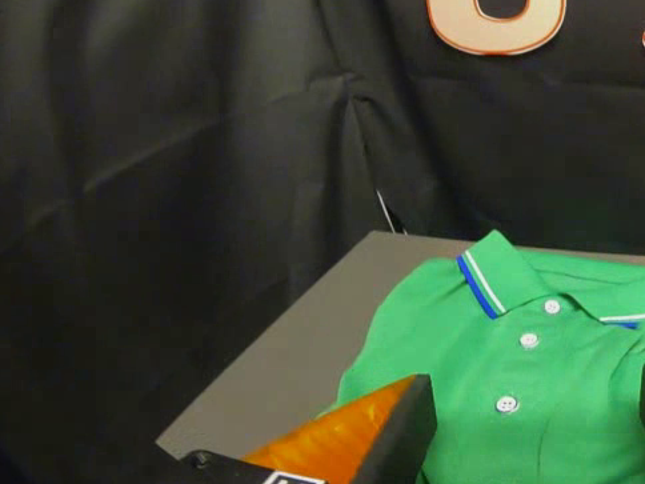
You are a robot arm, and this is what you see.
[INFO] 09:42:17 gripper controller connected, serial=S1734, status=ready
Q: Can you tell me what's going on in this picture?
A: A green polo shirt lies on a grey flat surface in front of a black cloth backdrop, with black and orange gripper parts at the bottom edge.
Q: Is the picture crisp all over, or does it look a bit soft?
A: It looks a bit soft, with fine details slightly smeared.
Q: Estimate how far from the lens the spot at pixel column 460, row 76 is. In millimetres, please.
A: 816 mm.
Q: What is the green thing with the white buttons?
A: It is a polo shirt with a striped collar.
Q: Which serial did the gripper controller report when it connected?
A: S1734
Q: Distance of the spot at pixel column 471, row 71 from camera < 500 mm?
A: No.
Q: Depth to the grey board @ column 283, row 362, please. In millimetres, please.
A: 320 mm.
